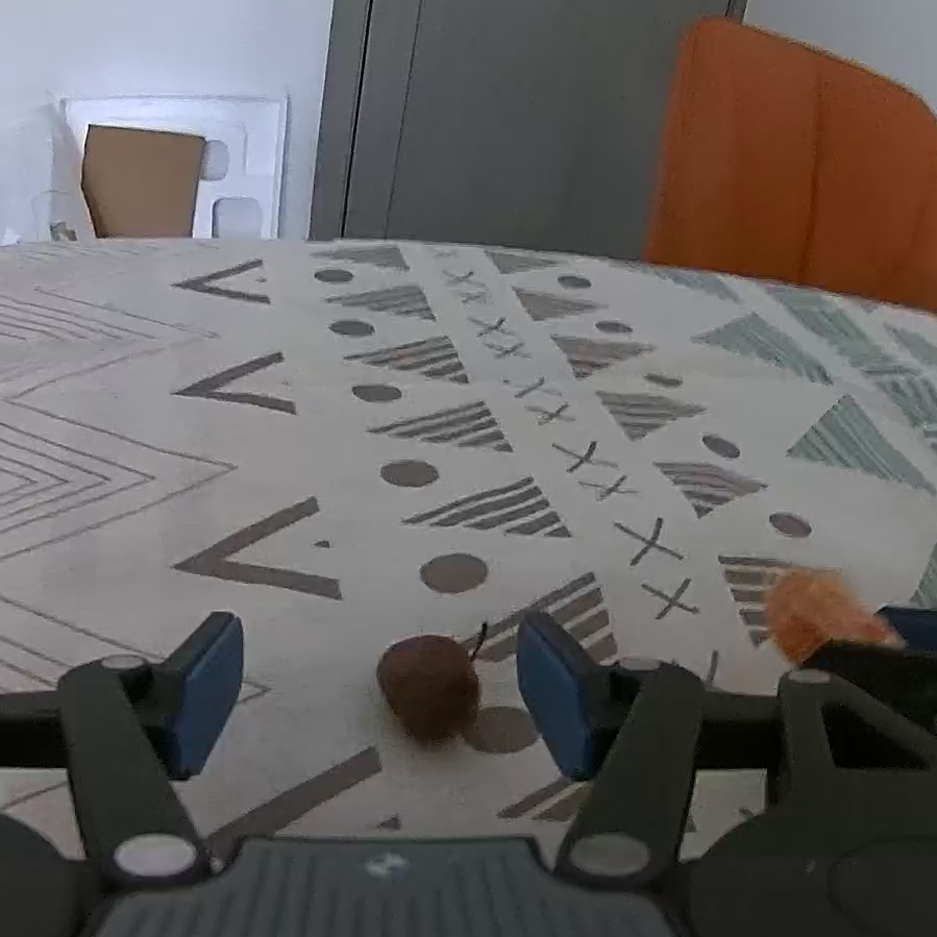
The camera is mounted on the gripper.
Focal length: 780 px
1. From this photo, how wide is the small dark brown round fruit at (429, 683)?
0.021 m wide.
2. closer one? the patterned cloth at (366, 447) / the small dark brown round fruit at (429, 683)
the small dark brown round fruit
